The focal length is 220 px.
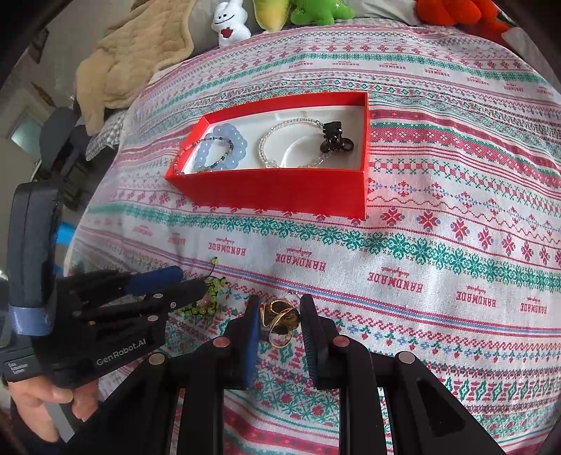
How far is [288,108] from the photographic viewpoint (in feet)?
0.57

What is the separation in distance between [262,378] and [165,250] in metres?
0.17

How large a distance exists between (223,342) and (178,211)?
0.20 m

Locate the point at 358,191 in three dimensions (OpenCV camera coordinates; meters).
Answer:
(0.048, -0.034, 0.127)

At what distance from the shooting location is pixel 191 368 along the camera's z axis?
2.50 inches

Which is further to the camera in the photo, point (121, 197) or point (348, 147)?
point (121, 197)

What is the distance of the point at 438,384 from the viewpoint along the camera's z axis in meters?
0.05

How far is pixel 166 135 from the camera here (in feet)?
1.01

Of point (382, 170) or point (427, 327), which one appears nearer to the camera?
point (427, 327)

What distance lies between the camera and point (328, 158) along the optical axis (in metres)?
0.15

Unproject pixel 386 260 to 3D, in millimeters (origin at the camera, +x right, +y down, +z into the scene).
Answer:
(70, 10, 134)

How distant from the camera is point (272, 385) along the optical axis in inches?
4.91

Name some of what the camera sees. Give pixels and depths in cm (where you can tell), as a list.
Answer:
- chunky pale blue bead bracelet (224, 149)
- red box (281, 191): 15.4 cm
- clear crystal bead strand (281, 144)

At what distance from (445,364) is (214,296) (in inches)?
7.42

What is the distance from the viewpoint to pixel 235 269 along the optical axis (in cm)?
18.0

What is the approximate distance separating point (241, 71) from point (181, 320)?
1.367 feet

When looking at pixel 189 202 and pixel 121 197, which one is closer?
pixel 189 202

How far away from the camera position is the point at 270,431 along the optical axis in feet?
0.35
